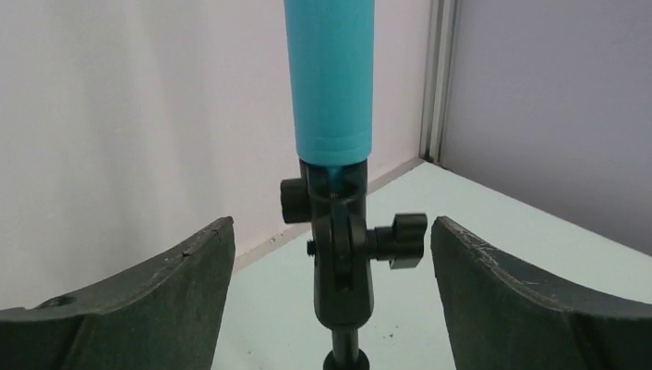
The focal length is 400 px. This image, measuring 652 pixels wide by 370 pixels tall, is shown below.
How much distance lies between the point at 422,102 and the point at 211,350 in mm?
543

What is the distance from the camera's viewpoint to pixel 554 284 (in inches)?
3.25

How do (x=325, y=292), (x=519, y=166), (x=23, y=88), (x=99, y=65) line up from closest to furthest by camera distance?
(x=325, y=292), (x=23, y=88), (x=99, y=65), (x=519, y=166)

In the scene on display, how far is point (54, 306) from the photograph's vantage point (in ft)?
0.239

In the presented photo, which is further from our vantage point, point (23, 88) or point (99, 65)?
point (99, 65)

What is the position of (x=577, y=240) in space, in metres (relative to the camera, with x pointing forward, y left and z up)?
(0.443, -0.287, -0.063)

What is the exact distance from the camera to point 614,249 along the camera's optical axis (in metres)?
0.427

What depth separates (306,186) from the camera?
153 mm

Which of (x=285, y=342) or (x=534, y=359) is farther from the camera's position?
(x=285, y=342)

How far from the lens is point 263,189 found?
0.453 metres

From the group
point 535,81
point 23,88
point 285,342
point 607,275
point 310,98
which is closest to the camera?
point 310,98

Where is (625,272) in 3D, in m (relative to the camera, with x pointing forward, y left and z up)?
(0.399, -0.309, -0.090)

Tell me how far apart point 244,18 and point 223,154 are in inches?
5.14

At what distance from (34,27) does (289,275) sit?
298 mm

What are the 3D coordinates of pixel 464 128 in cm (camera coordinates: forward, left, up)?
(59.9, -21.1, 8.7)

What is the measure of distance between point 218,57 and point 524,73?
1.248 feet

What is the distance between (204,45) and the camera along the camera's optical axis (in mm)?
345

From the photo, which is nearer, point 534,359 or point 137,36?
point 534,359

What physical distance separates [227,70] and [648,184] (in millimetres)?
477

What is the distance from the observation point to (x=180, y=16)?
323mm

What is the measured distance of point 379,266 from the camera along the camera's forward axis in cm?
42.5

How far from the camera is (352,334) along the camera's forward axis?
0.474 feet

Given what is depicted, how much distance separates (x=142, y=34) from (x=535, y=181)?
50.5 centimetres
